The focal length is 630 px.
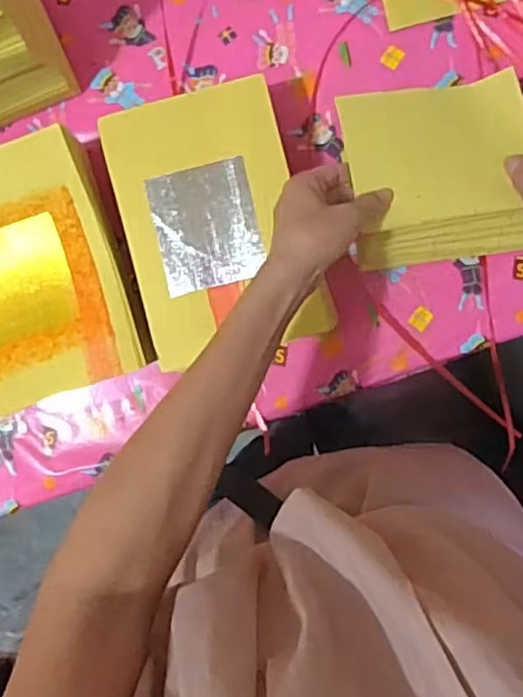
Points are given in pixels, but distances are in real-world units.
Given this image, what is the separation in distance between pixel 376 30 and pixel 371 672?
21.84 inches

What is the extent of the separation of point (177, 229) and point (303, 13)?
26.4 cm

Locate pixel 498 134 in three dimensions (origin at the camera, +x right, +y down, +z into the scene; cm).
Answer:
(18.8, -17.2, 49.3)

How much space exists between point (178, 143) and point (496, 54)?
32.2 centimetres

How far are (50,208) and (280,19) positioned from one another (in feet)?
0.981

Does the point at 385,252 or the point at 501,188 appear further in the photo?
the point at 385,252

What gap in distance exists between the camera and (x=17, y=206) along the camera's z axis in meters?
0.541

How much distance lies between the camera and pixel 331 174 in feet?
1.587

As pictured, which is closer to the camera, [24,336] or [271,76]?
[24,336]

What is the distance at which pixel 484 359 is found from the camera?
1170 millimetres

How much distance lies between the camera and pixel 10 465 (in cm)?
65.8

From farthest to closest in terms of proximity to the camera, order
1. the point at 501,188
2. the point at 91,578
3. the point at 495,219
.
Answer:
the point at 495,219
the point at 501,188
the point at 91,578

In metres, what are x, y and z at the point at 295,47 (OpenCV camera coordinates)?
(0.034, -0.303, 0.608)

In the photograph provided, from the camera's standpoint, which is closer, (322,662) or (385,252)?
(322,662)

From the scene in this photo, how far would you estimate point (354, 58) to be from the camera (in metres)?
0.601

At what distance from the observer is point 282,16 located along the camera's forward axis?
0.607 metres

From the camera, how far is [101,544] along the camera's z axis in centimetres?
34.1

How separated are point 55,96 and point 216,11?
0.184 meters

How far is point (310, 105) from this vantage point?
60.9 centimetres

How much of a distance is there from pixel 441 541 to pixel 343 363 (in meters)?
0.298

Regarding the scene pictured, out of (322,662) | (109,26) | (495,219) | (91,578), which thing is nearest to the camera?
(322,662)

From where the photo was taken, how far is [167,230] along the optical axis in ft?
1.797

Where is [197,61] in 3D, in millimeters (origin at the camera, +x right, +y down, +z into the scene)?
(-65, -293, 614)
